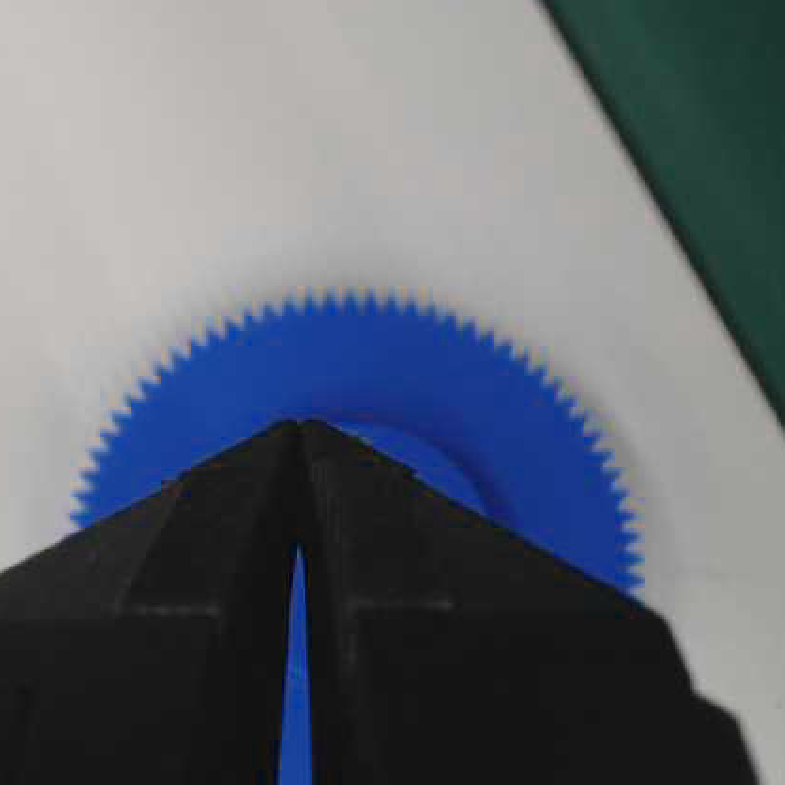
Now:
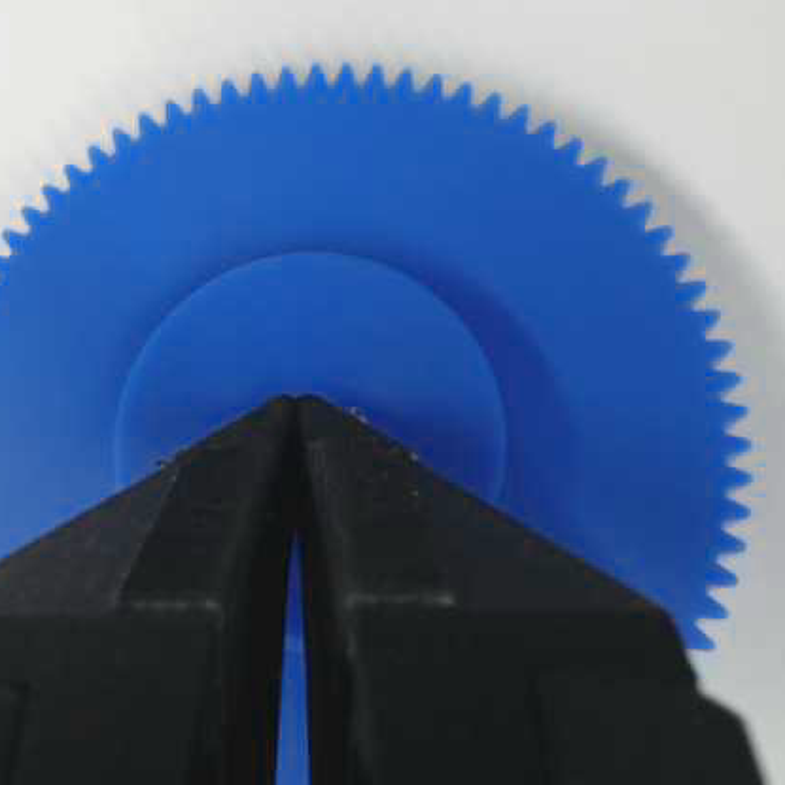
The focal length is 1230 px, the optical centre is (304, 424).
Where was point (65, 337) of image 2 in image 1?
hidden
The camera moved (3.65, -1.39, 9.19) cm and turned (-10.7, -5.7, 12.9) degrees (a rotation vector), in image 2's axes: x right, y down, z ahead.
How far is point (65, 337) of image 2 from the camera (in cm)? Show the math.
Match in image 1: hidden, so can't triangulate
Depth ≈ 17.6 cm
